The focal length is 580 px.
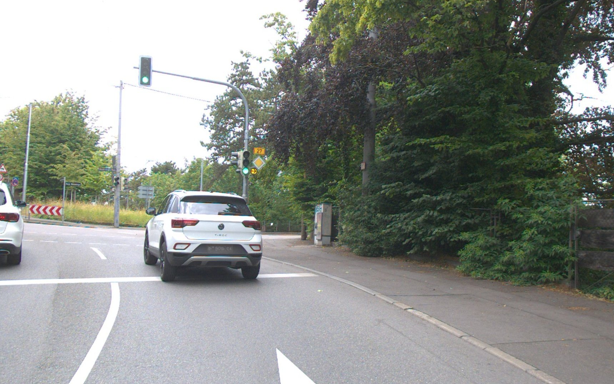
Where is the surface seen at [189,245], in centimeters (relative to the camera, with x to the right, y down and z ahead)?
(-190, 83, 931)

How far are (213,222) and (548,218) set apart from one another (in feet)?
19.4

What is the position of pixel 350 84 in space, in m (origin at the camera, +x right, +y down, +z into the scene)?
(1.01, -2.35, 13.27)

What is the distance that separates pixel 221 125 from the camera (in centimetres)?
5729

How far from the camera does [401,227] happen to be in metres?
14.3

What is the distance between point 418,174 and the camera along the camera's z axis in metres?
14.0

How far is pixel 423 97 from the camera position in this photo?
12566 millimetres

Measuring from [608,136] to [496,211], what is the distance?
670cm

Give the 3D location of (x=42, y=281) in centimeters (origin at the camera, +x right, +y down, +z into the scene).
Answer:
(-456, 146, 996)

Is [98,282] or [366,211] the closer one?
[98,282]

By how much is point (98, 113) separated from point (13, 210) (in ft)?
161

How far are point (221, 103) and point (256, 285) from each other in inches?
1874

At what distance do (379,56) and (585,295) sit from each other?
686cm

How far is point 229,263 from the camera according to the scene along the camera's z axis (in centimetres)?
950

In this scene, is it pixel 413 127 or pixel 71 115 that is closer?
pixel 413 127

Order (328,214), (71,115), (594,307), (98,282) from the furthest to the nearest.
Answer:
(71,115), (328,214), (98,282), (594,307)

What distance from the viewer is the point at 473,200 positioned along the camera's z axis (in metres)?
12.8

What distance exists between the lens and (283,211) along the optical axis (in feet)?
188

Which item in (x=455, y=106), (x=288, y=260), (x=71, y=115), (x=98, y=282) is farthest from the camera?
(x=71, y=115)

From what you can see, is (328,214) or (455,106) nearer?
(455,106)

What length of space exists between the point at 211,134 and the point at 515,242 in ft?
184

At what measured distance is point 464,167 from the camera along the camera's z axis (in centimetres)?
1327

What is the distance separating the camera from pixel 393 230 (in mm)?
14440
